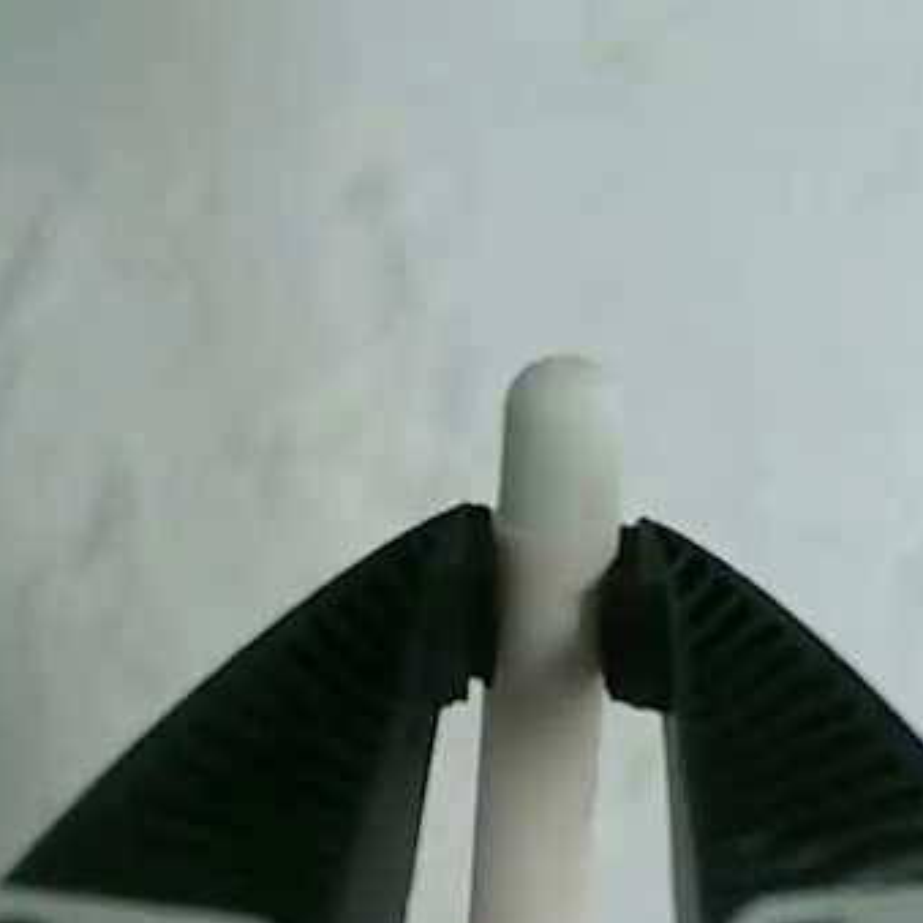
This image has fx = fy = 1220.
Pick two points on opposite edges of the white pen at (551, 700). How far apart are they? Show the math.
Physical size ~ 1.3 cm
Opposite edges: (488, 697), (599, 704)
Apparent size = sqrt((599 - 488)**2 + (704 - 697)**2) = 111 px
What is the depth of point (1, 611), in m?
0.262
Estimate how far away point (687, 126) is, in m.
0.271
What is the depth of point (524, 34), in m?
0.266
